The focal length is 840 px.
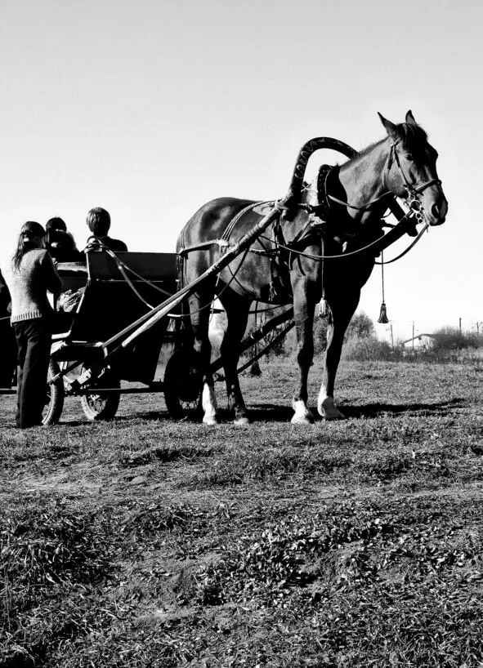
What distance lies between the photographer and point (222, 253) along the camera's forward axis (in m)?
9.06

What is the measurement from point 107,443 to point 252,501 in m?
2.43

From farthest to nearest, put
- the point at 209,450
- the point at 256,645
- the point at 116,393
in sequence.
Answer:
1. the point at 116,393
2. the point at 209,450
3. the point at 256,645

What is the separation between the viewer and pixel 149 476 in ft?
19.1

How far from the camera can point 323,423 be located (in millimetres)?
7742

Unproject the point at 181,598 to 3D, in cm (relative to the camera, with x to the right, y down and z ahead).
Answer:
(-27, 119, 382)

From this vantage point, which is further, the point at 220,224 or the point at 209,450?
the point at 220,224

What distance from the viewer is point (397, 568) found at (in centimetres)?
388

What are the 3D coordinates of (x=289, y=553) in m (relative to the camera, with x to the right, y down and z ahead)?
(0.23, 1.05, 4.05)

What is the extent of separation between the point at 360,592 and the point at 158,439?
3667 millimetres

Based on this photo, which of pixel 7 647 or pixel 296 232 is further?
pixel 296 232

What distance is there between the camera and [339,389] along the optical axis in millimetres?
11508

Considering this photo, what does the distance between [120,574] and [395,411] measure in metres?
5.17

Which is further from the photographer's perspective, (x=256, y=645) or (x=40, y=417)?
(x=40, y=417)

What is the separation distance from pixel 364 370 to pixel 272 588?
35.6ft

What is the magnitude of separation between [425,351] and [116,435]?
62.5 feet

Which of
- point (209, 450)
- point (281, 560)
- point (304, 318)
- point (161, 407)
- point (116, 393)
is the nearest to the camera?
point (281, 560)

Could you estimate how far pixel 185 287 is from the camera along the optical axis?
8.81m

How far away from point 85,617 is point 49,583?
0.43 m

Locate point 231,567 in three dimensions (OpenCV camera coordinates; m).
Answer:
(-0.05, 1.11, 4.00)

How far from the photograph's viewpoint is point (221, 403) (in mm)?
11102

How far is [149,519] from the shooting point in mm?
4598

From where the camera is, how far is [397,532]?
4.23 metres
